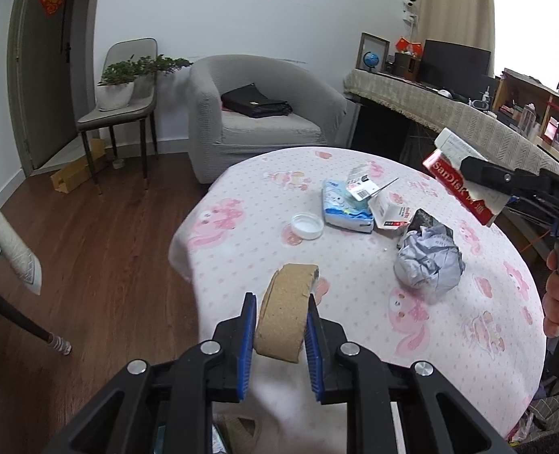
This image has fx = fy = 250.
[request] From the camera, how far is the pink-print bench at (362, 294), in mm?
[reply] 187 mm
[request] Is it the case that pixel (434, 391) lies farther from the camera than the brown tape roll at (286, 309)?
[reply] no
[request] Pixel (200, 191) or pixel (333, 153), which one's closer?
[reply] pixel (333, 153)
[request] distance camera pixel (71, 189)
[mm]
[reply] 1105 mm
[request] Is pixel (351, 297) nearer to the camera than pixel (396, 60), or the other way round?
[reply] pixel (351, 297)
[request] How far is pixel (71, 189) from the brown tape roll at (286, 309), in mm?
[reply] 1638 mm
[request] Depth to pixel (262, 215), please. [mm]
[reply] 249 mm
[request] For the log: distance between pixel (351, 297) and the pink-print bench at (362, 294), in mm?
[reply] 11 mm
